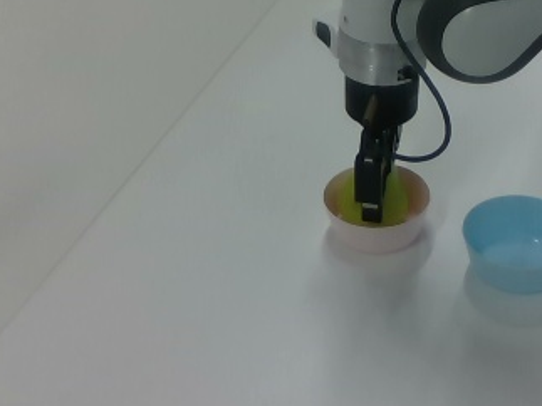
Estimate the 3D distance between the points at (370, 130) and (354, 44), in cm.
9.9
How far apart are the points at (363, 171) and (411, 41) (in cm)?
14.1
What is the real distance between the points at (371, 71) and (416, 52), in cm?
4.6
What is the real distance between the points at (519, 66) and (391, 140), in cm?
21.1
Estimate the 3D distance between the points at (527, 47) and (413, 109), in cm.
19.7
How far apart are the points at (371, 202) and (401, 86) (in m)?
0.12
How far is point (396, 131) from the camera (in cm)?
106.2
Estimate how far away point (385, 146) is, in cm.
102.5
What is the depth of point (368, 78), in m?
0.96
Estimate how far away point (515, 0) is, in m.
0.81
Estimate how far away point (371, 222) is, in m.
1.07
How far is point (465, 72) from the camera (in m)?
0.85
